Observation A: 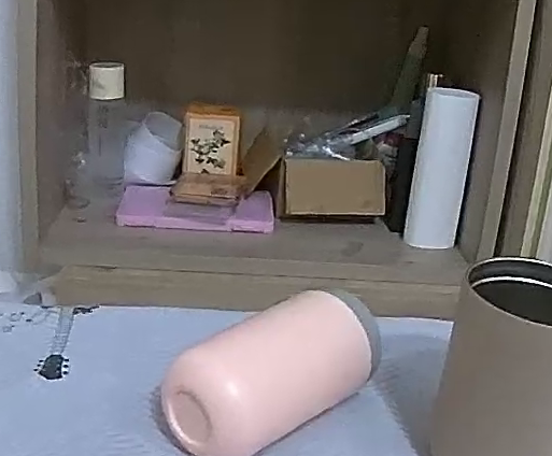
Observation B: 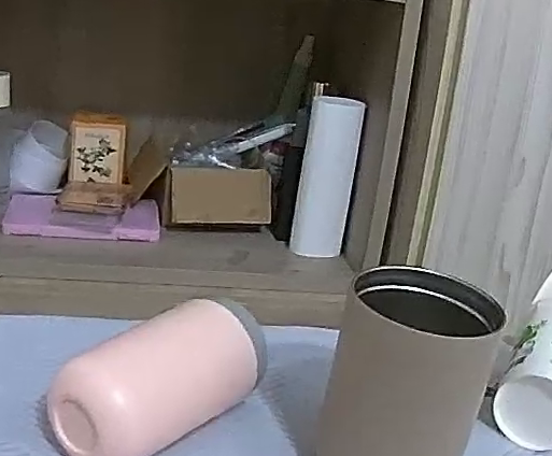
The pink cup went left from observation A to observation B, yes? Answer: yes
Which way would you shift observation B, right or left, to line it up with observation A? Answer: right
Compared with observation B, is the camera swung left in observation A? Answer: yes
